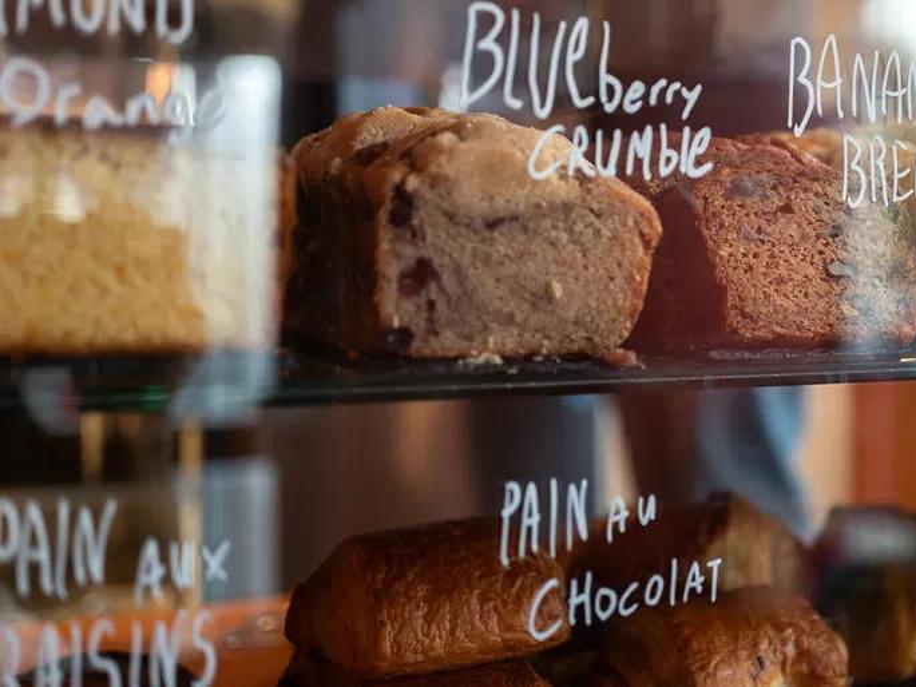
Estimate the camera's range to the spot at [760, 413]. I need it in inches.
approx. 35.4 inches
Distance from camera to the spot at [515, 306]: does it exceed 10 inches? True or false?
true
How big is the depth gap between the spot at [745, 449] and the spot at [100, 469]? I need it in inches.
approx. 8.2 inches
